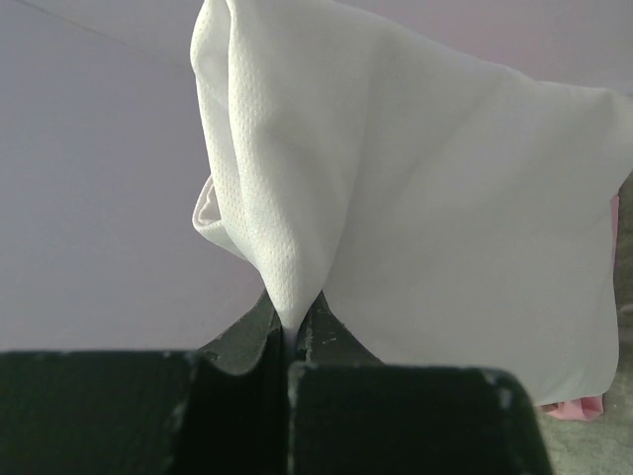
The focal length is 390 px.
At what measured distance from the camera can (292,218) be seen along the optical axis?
0.328ft

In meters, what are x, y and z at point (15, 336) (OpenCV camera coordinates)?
(-0.269, 0.087, 0.344)

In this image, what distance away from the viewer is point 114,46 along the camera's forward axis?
1.229 ft

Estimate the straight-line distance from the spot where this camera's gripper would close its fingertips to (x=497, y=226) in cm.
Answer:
9.8

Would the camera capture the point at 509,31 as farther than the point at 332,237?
Yes

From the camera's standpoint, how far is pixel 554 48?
0.268 m

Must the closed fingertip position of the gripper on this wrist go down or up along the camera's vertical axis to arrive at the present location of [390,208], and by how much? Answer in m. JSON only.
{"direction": "up", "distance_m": 0.031}

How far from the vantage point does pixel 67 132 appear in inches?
14.17

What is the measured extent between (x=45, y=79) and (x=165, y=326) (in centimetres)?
26.1

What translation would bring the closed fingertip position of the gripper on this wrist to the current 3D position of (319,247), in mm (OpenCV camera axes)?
(7, -15, -40)

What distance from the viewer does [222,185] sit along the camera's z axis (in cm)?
11.2

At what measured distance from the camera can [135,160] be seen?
0.392 meters

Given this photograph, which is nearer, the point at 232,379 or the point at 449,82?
the point at 232,379

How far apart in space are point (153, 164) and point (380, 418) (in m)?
0.419

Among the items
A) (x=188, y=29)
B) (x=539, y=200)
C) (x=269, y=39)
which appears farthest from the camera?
(x=188, y=29)

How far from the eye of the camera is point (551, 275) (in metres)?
0.189

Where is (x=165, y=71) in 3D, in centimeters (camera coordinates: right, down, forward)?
(-15.6, -17.6, 40.2)

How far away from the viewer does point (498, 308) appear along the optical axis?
0.591 ft

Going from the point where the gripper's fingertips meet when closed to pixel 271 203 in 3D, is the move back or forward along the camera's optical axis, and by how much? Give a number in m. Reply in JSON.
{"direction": "back", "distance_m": 0.051}

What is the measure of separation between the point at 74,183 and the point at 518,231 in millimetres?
376

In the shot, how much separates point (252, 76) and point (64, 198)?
0.345m

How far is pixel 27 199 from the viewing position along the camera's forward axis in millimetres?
345

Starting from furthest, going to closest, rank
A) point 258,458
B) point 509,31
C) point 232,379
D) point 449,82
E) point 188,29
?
point 188,29 → point 509,31 → point 449,82 → point 258,458 → point 232,379

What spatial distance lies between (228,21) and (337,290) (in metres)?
0.096

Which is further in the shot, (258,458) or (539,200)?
(539,200)

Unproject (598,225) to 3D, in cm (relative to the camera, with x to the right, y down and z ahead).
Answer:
(14.2, -0.7, 19.2)

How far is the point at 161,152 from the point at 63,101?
95 millimetres
